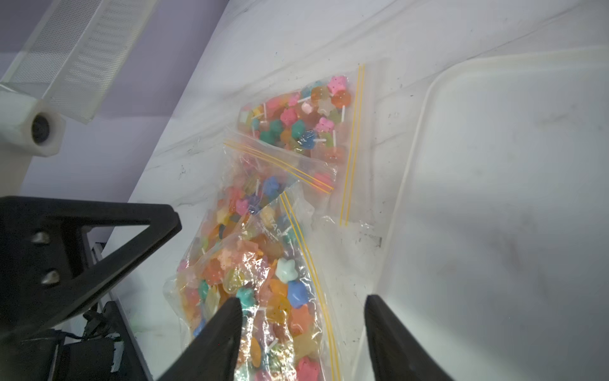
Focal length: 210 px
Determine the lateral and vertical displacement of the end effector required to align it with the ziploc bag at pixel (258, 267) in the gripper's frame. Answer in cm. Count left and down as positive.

[4.4, 8.2]

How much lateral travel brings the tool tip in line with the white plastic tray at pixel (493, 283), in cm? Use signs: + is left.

-12.9

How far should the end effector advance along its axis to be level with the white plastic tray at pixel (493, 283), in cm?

3.9

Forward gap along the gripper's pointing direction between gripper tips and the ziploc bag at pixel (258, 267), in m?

0.100

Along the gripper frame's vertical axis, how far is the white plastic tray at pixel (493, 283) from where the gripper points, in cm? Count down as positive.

3.0

